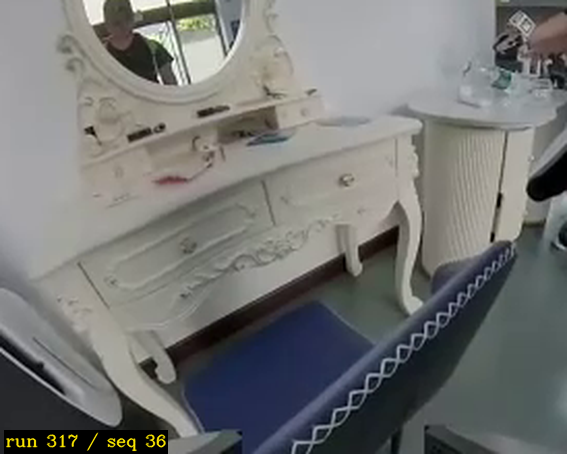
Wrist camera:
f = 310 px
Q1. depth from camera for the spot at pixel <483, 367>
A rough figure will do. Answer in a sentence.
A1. It's about 886 millimetres away.

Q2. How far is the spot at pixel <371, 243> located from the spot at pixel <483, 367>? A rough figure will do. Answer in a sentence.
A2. That's roughly 809 millimetres.

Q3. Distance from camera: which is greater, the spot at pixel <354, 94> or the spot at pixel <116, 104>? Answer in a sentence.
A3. The spot at pixel <354, 94> sits farther back.

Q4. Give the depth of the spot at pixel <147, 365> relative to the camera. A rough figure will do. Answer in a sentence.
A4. I'd estimate 1131 millimetres.

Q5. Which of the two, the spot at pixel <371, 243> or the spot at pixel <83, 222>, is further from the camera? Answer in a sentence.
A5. The farther one is the spot at pixel <371, 243>.

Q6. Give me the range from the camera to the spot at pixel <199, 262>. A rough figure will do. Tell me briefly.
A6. Estimated at 663 millimetres.

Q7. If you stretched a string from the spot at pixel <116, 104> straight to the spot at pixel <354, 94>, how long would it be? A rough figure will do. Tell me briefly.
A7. Roughly 832 millimetres in a straight line.

